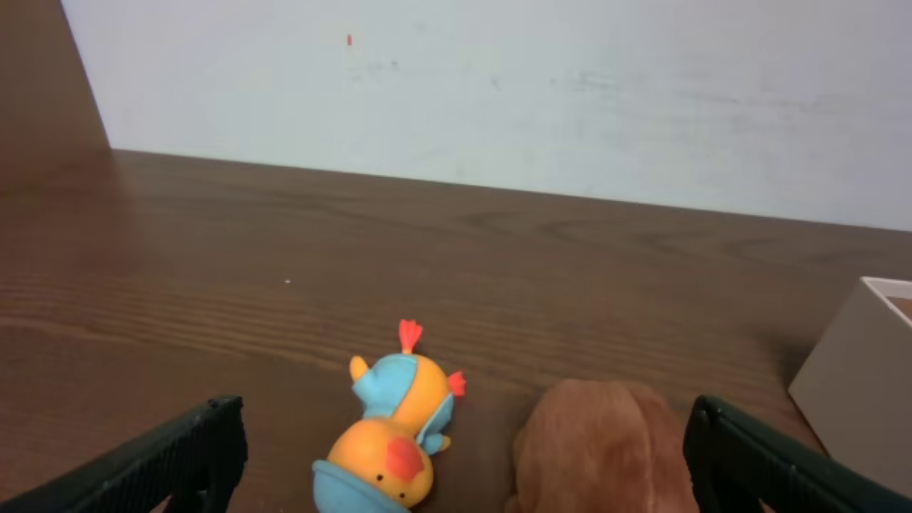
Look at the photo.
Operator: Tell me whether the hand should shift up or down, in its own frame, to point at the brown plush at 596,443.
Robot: Down.
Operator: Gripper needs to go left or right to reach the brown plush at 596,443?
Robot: Right.
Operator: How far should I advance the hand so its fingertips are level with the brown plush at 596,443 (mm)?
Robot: Roughly 66 mm.
